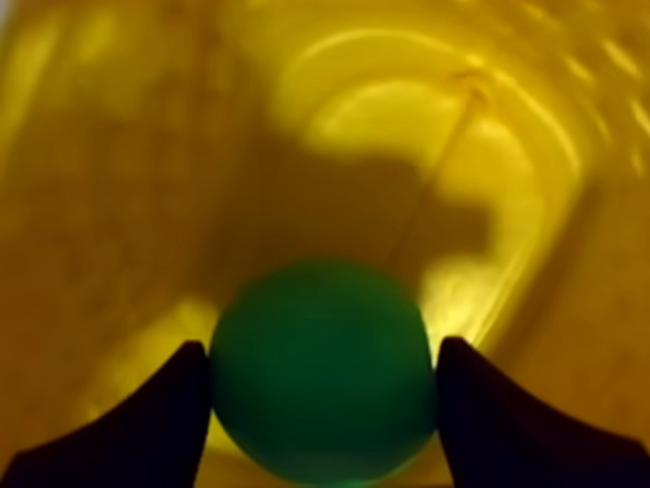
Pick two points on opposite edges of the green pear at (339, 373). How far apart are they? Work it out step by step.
Physical size: about 5.6 cm
Edge pixels: (212, 373), (432, 373)
Size in the image = 432 - 212 = 220 px
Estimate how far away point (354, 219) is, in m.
0.180
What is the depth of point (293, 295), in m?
0.125
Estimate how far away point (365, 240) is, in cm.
18.2
